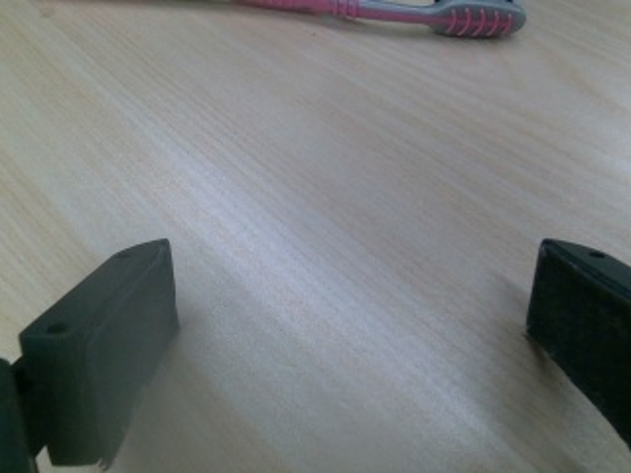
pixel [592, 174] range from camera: 12.4 centimetres.
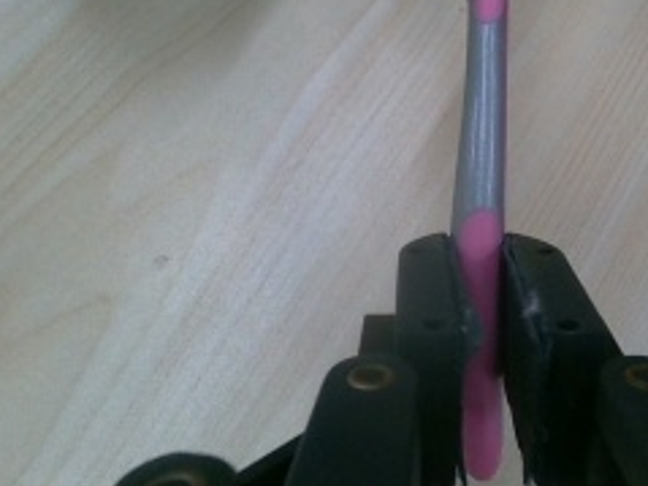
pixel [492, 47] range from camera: 8.6 centimetres.
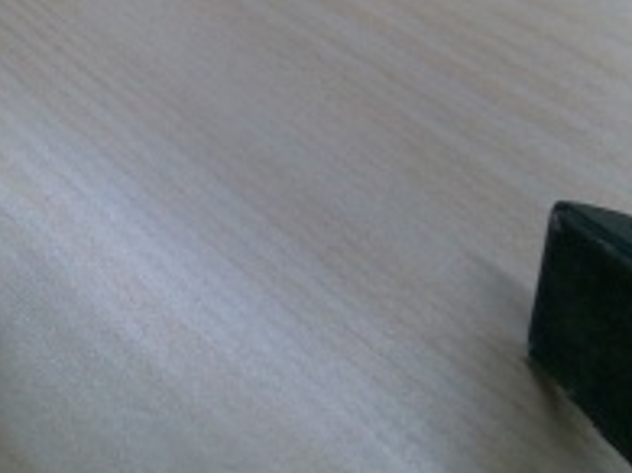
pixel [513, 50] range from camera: 13.6 centimetres.
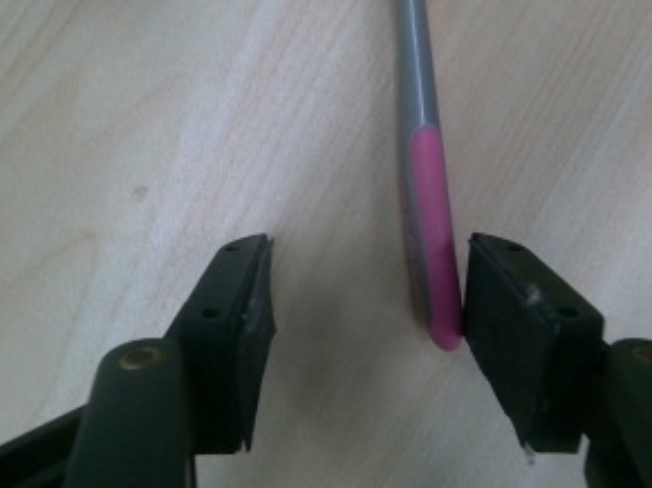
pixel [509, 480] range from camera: 11.9 centimetres.
